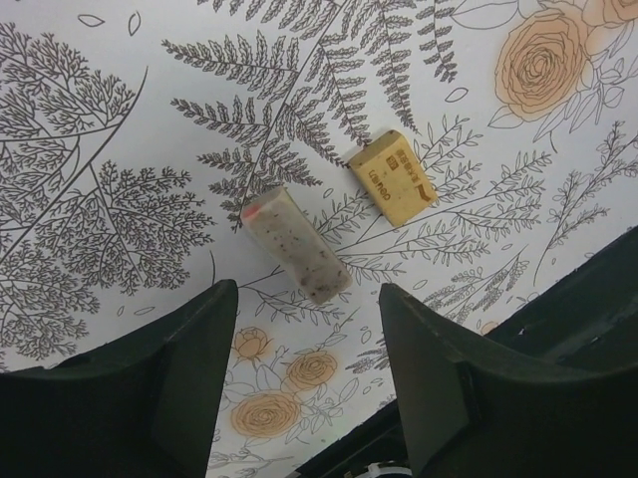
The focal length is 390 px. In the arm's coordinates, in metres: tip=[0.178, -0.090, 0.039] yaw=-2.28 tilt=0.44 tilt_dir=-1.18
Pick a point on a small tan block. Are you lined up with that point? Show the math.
Small tan block: at (393, 176)
Spot straight below the gripper: (300, 270)
Error right in the image ≈ 0.036 m
Error up in the image ≈ 0.038 m
Image right, in the arm's axes = (cos(yaw), sin(yaw)) = (cos(-2.28), sin(-2.28)) = (-0.651, -0.759)
Image up, in the arm's axes = (-sin(yaw), cos(yaw)) = (0.759, -0.651)
Move = error right × image right + error up × image up = 0.036 × (-0.651, -0.759) + 0.038 × (0.759, -0.651) = (0.005, -0.052) m
New position = tip + move = (0.178, -0.090) + (0.005, -0.052) = (0.183, -0.142) m
Distance to move = √(0.005² + (-0.052)²) = 0.052 m
Lined up (within 0.02 m)? 0.052 ≥ 0.02, so no
